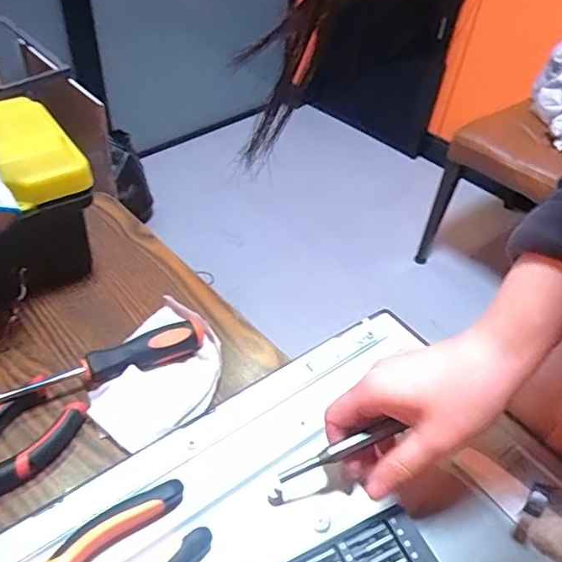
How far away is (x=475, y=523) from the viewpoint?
0.34 m

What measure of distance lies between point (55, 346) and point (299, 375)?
0.20m

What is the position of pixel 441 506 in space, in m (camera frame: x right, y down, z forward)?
(0.102, 0.144, 0.344)

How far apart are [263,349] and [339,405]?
11.8 cm

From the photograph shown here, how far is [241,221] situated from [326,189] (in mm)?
387

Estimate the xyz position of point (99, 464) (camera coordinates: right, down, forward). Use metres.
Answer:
(-0.125, 0.126, 0.357)

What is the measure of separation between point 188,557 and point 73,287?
26.4 cm

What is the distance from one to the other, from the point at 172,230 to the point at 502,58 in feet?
3.75

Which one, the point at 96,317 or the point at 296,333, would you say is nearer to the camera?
the point at 96,317

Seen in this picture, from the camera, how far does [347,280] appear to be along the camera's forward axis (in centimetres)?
183.4

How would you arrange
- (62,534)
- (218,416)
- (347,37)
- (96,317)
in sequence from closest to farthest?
(62,534) → (218,416) → (96,317) → (347,37)

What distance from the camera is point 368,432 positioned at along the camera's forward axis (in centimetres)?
32.5

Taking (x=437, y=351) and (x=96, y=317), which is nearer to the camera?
(x=437, y=351)

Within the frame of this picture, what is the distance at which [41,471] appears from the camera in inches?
13.60

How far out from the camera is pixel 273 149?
2.00 m

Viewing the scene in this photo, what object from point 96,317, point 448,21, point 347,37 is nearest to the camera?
point 96,317

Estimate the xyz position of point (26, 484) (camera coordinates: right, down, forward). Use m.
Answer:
(-0.168, 0.134, 0.340)

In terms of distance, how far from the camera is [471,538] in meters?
0.33

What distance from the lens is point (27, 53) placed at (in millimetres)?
907

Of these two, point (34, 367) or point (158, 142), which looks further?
point (158, 142)

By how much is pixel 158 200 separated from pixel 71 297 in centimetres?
117.2

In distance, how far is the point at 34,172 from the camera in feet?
1.26

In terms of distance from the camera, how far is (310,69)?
193.4 centimetres
